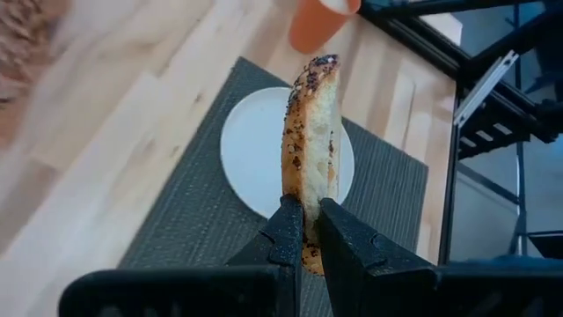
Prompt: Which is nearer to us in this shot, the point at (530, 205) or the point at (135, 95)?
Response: point at (135, 95)

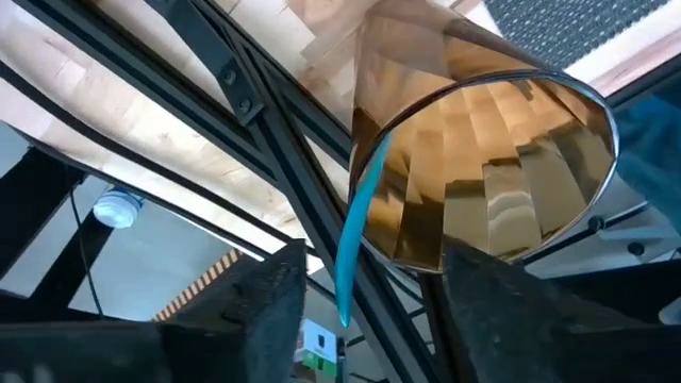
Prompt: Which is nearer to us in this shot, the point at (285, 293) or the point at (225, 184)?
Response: point at (285, 293)

